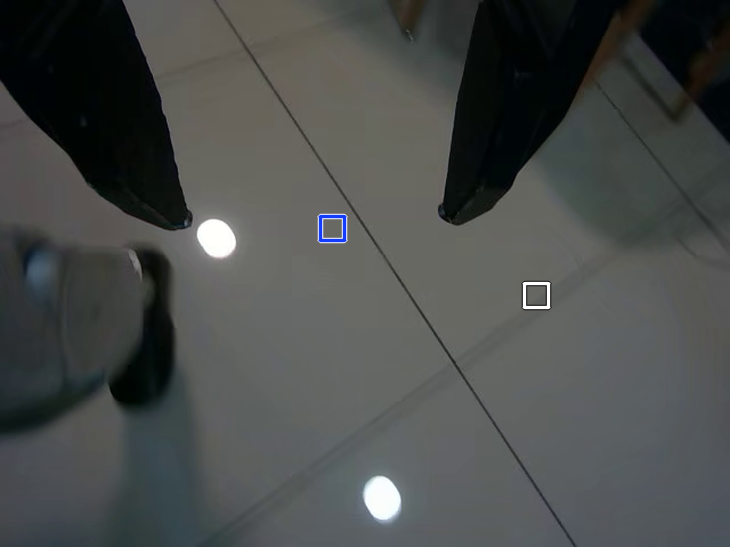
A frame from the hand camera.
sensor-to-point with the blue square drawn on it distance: 710 mm
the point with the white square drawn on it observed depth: 762 mm
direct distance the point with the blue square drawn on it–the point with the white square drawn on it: 350 mm
